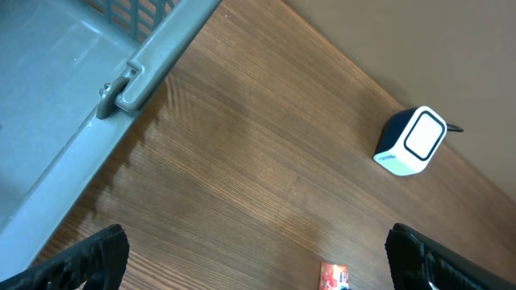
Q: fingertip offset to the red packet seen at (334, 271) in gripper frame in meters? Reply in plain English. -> To bring the fingertips to the red packet seen at (334, 271), the gripper must move 0.133 meters right, 0.332 meters down and 0.247 meters forward.
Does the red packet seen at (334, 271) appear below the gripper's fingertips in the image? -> Yes.
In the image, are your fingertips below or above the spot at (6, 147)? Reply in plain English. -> In the image, the fingertips are below the spot at (6, 147).
